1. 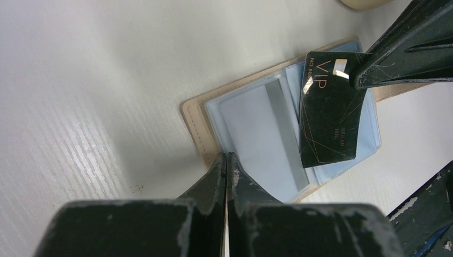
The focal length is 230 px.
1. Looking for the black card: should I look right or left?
right
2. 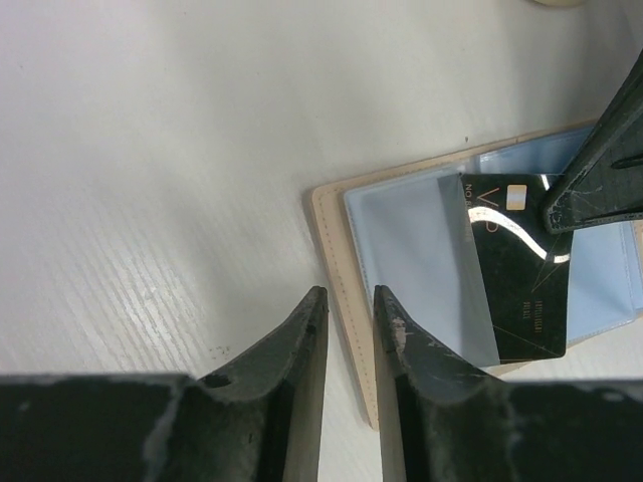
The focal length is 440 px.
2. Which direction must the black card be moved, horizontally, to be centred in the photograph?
left
